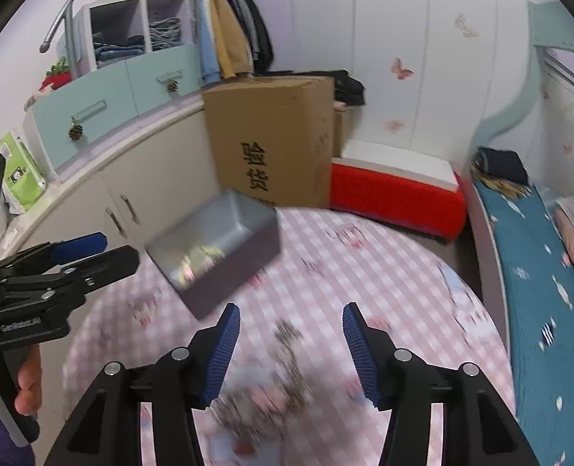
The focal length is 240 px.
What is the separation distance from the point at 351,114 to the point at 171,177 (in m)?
1.032

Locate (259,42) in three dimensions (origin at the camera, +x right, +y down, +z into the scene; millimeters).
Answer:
(-150, -1016, 987)

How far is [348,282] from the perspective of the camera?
0.278 m

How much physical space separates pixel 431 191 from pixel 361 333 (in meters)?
1.204

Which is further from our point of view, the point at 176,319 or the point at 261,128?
the point at 261,128

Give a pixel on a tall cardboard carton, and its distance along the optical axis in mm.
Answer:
[272,142], 841 mm

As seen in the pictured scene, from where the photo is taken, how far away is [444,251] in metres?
1.173

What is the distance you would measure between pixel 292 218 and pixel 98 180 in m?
0.617

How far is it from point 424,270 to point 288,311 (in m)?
0.184

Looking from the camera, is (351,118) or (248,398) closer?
(248,398)

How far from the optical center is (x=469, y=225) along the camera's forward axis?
1196mm

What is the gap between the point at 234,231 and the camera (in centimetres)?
35.7

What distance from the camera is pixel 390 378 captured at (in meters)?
0.065

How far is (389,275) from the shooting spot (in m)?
0.280

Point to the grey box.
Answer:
(221, 252)

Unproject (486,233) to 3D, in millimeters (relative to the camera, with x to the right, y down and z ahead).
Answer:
(844, -14, 769)

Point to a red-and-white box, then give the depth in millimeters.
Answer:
(397, 197), 1155 millimeters

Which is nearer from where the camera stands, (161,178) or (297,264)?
(297,264)

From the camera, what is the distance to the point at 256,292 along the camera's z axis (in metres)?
0.278

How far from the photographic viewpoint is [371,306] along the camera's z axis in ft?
0.824
